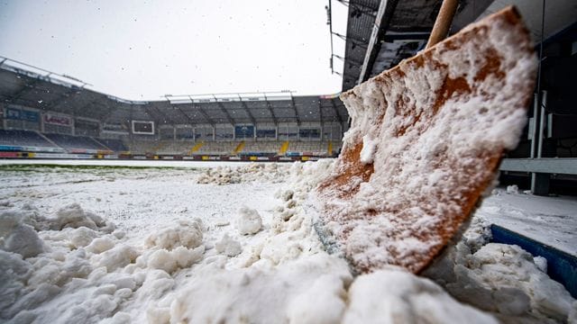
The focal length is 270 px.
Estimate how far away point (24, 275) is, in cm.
47.5
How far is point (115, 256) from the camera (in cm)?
54.9
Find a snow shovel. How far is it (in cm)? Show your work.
Position in the image: (426, 144)
Edges: (345, 257), (518, 14)
Apparent size = sqrt((518 - 345)**2 + (257 - 14)**2) = 298 px
True size ~ 48.0 cm
Depth = focal length * true size / apparent size = 270 * 48.0 / 298 = 43.5 cm
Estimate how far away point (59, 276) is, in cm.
49.2
